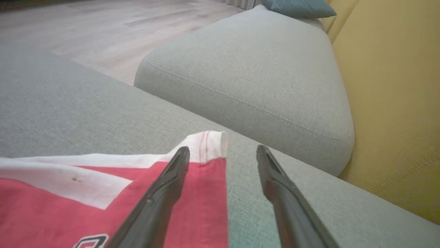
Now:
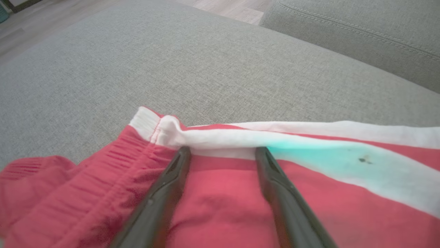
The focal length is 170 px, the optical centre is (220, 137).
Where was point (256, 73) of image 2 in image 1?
[60, 118]
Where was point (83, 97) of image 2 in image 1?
out of view
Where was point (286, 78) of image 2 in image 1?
[84, 122]
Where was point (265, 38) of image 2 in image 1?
[95, 90]
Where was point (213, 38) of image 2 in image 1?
[45, 87]
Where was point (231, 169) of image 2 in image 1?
out of view
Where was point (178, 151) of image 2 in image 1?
out of view
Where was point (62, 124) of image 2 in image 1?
out of view
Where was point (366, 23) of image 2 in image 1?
[202, 81]
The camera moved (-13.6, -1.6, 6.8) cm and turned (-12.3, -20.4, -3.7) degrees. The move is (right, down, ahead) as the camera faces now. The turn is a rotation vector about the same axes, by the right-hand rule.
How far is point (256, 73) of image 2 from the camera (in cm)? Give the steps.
Same point in image 1: (60, 118)
Lens distortion: too large to triangulate
Depth by eye ≈ 15.7 cm
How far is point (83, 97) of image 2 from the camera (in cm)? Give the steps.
Same point in image 1: out of view, so can't triangulate
Depth by eye ≈ 15.6 cm
